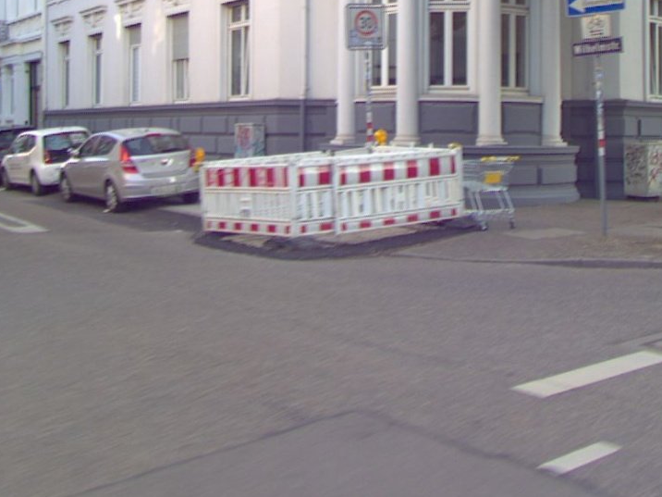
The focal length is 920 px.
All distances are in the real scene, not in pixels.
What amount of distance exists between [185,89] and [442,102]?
905cm

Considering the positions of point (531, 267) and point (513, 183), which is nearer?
point (531, 267)

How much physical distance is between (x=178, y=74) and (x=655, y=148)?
1208 cm

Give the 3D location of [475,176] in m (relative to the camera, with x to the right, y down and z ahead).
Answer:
(2.53, -1.22, 16.12)

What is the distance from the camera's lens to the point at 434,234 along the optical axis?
41.2 feet

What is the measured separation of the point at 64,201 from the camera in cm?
1920

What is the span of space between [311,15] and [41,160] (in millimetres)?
7221

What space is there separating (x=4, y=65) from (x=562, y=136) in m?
25.8

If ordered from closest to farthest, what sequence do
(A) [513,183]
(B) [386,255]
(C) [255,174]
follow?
(B) [386,255] < (C) [255,174] < (A) [513,183]

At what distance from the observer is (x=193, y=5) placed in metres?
22.0

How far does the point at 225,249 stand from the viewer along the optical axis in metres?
12.0

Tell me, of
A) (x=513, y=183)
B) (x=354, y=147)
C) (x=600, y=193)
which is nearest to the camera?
(x=354, y=147)

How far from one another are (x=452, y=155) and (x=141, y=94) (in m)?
14.3

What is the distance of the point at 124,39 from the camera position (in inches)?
1017

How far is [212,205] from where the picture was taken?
1345 centimetres

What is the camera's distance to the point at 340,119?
1741 cm

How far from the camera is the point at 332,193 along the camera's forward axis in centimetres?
1227

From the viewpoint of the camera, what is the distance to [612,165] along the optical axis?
60.3ft

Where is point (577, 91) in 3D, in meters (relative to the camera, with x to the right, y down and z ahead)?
(4.98, -3.05, 18.39)

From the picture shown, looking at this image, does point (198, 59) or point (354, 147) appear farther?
point (198, 59)

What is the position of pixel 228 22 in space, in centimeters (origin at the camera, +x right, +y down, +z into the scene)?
(-240, -506, 2101)

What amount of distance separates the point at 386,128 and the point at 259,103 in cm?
540

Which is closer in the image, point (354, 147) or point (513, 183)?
point (354, 147)
